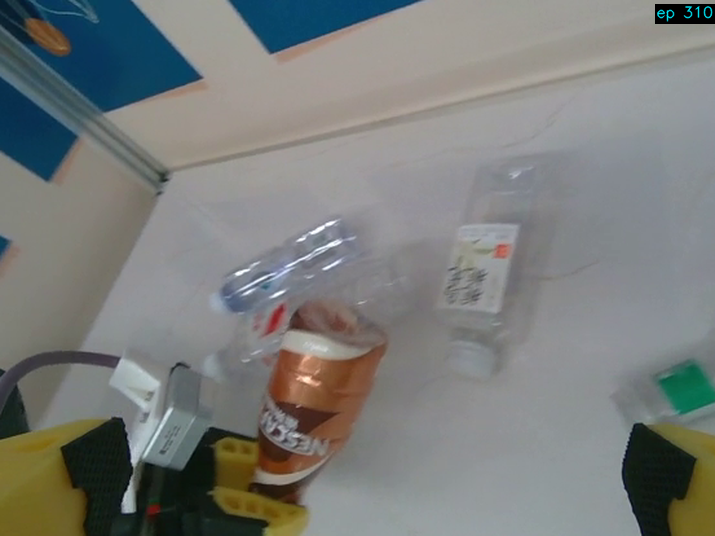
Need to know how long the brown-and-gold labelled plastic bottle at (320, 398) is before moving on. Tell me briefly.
Somewhere around 0.124 m.
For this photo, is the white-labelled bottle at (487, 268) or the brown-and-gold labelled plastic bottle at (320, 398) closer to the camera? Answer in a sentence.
Pretty sure it's the brown-and-gold labelled plastic bottle.
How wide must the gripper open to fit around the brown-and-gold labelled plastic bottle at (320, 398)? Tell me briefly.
0.054 m, roughly.
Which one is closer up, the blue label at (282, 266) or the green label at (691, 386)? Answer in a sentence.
It looks like the green label is nearer.
